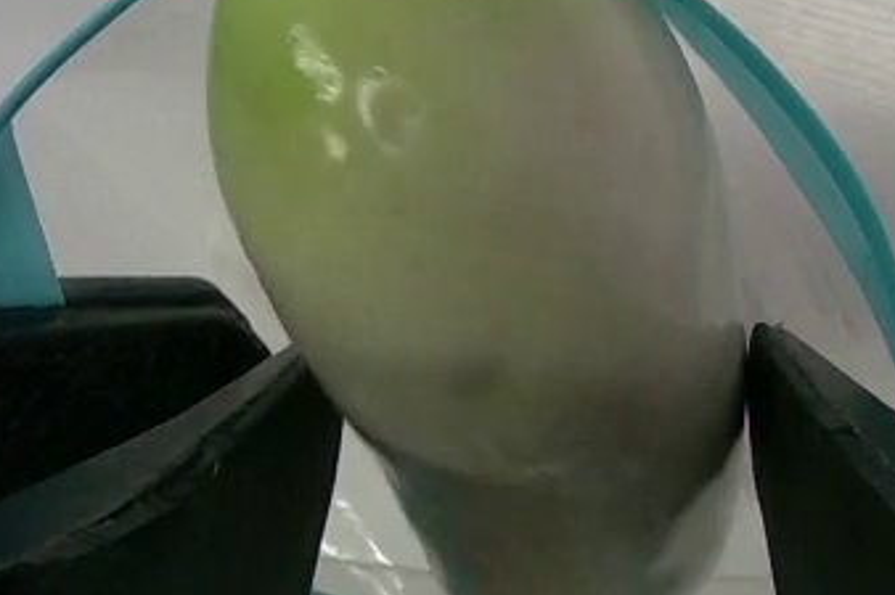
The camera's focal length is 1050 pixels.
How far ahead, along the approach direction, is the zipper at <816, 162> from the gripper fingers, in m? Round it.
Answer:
That'd be 0.12 m.
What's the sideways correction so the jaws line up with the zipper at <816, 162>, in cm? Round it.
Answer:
Probably 7 cm right.
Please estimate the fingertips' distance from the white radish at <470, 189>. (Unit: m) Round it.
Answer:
0.05 m.
